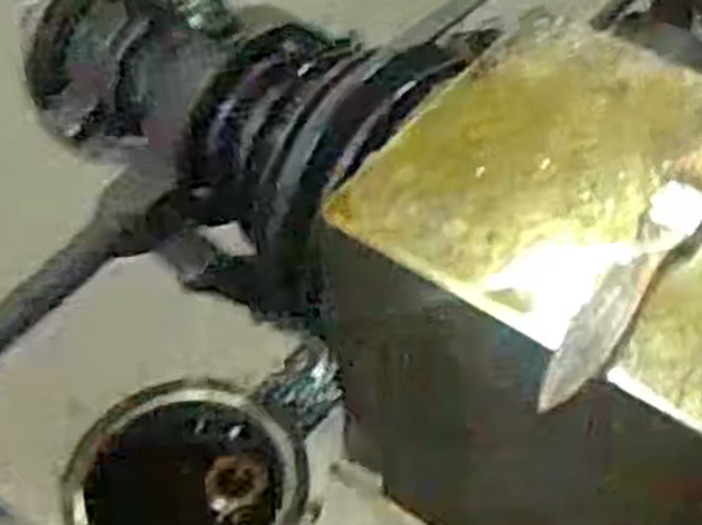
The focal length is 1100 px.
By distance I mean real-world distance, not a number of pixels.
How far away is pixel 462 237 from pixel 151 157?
0.634 ft

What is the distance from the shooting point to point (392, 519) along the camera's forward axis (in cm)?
61.2

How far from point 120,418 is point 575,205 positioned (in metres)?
0.330

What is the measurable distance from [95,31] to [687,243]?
1.081ft

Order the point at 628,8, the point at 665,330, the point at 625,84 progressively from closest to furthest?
the point at 665,330 < the point at 625,84 < the point at 628,8

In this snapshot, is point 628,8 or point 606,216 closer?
point 606,216

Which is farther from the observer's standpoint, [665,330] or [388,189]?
[388,189]

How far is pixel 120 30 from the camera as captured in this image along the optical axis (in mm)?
571

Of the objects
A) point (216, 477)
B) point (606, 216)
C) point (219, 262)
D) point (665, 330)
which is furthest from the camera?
point (216, 477)

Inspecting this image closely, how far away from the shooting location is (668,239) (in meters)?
0.384

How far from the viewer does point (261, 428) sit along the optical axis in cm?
64.0

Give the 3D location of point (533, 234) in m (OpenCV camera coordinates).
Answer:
(0.068, -0.010, 0.404)

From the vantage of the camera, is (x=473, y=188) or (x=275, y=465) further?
(x=275, y=465)

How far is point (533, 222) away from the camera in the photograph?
0.408 metres

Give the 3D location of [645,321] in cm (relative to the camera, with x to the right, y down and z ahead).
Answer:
(10.2, 2.0, 37.5)

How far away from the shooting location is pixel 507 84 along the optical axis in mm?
454

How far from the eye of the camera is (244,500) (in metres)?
0.637

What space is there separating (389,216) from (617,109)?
0.108 metres

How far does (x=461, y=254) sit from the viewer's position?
398mm

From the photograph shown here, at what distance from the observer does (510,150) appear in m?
0.428

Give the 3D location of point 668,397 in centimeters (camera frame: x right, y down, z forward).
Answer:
(10.5, 4.4, 35.7)

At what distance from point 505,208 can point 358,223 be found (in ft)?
0.183

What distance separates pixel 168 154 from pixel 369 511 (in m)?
0.231
